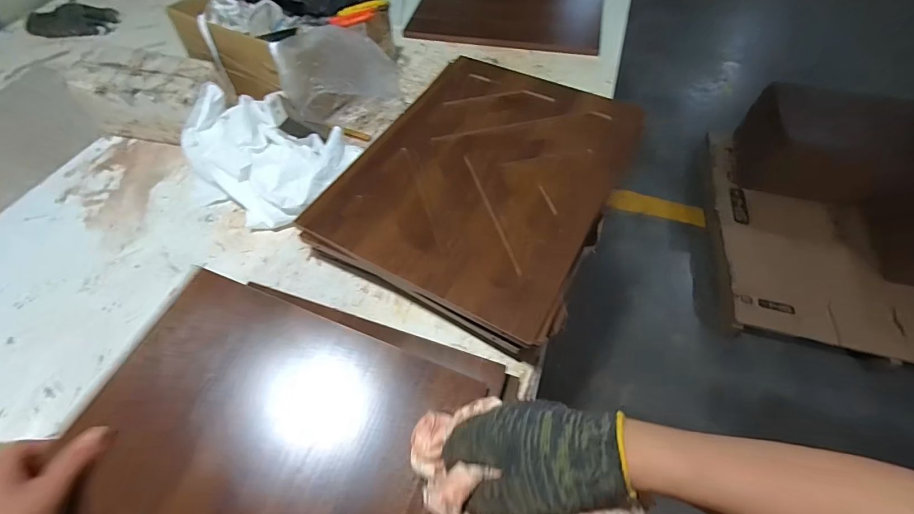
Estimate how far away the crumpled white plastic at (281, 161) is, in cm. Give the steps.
Endpoints: (200, 91), (348, 167)
Actual size ≈ 25.6 cm
Size in pixels = √((348 − 200)² + (167 − 91)²) = 166 px
Focal length ≈ 390 px
Distance from the camera = focal length × actual size / size in pixels = 390 × 25.6 / 166 = 60.1 cm
